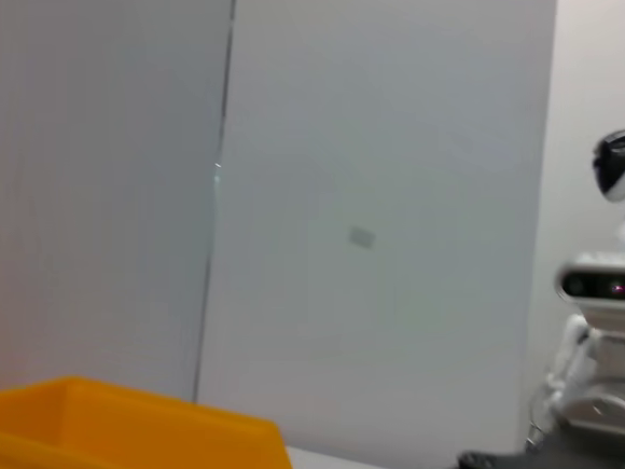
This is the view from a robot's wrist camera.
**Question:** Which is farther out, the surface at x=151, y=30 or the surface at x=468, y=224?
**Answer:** The surface at x=468, y=224.

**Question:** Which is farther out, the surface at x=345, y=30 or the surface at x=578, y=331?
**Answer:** The surface at x=578, y=331.

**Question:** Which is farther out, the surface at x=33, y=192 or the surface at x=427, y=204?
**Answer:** The surface at x=427, y=204.

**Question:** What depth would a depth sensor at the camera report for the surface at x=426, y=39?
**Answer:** 81.4 centimeters.

